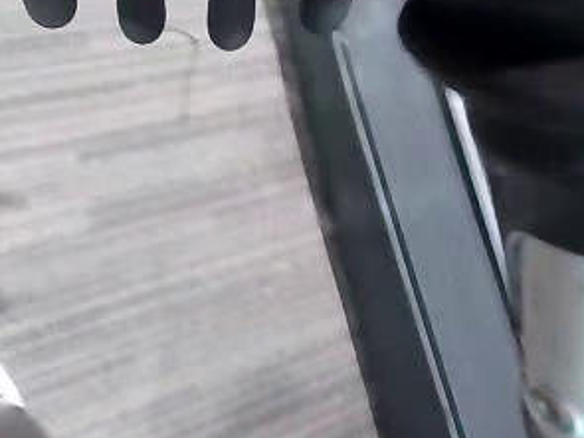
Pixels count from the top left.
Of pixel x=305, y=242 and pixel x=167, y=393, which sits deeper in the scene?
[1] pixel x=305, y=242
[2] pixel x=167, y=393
1
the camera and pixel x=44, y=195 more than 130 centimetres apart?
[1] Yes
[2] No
2
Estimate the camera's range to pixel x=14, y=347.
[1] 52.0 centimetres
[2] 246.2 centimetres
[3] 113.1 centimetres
1
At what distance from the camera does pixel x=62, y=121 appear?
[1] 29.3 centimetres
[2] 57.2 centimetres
2
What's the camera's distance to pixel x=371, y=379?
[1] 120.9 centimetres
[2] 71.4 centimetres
2
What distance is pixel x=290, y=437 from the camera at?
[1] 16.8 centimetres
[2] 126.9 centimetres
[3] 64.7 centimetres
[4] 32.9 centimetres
3
